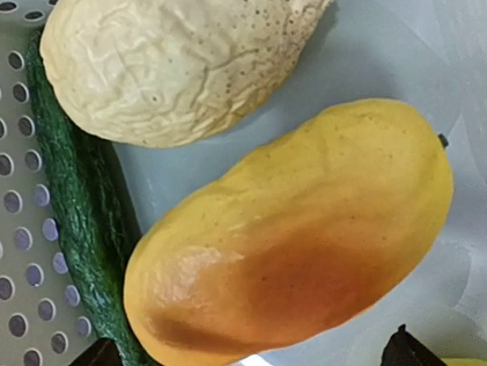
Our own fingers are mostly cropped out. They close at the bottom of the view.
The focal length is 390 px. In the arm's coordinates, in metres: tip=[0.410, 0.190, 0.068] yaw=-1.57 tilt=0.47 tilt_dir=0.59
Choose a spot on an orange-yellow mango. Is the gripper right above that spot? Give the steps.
Orange-yellow mango: at (292, 233)
Spot straight below the gripper: (255, 353)
Error right in the picture ≈ 0.010 m
Error up in the picture ≈ 0.036 m
Picture right, in the arm's axes = (cos(yaw), sin(yaw)) = (cos(-1.57), sin(-1.57)) = (0.001, -1.000)
Picture up, in the arm's axes = (-sin(yaw), cos(yaw)) = (1.000, 0.001)
Move = error right * picture right + error up * picture up = 0.010 * (0.001, -1.000) + 0.036 * (1.000, 0.001) = (0.036, -0.010) m
New position = tip + move = (0.410, 0.190) + (0.036, -0.010) = (0.446, 0.180) m
Distance to move = sqrt(0.036^2 + (-0.010)^2) = 0.037 m
Lined up (within 0.02 m)? 0.037 >= 0.02, so no
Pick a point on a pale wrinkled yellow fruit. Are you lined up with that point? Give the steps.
Pale wrinkled yellow fruit: at (183, 19)
Spot straight below the gripper: (255, 353)
Error right in the picture ≈ -0.010 m
Error up in the picture ≈ 0.083 m
Picture right, in the arm's axes = (cos(yaw), sin(yaw)) = (cos(-1.57), sin(-1.57)) = (0.001, -1.000)
Picture up, in the arm's axes = (-sin(yaw), cos(yaw)) = (1.000, 0.001)
Move = error right * picture right + error up * picture up = -0.010 * (0.001, -1.000) + 0.083 * (1.000, 0.001) = (0.083, 0.010) m
New position = tip + move = (0.410, 0.190) + (0.083, 0.010) = (0.493, 0.200) m
Distance to move = sqrt(0.083^2 + 0.010^2) = 0.084 m
Lined up (within 0.02 m)? 0.084 >= 0.02, so no
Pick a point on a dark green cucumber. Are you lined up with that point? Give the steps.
Dark green cucumber: at (94, 233)
Spot straight below the gripper: (255, 353)
Error right in the picture ≈ -0.066 m
Error up in the picture ≈ 0.024 m
Picture right, in the arm's axes = (cos(yaw), sin(yaw)) = (cos(-1.57), sin(-1.57)) = (0.001, -1.000)
Picture up, in the arm's axes = (-sin(yaw), cos(yaw)) = (1.000, 0.001)
Move = error right * picture right + error up * picture up = -0.066 * (0.001, -1.000) + 0.024 * (1.000, 0.001) = (0.024, 0.066) m
New position = tip + move = (0.410, 0.190) + (0.024, 0.066) = (0.434, 0.256) m
Distance to move = sqrt(0.024^2 + 0.066^2) = 0.070 m
Lined up (within 0.02 m)? 0.070 >= 0.02, so no
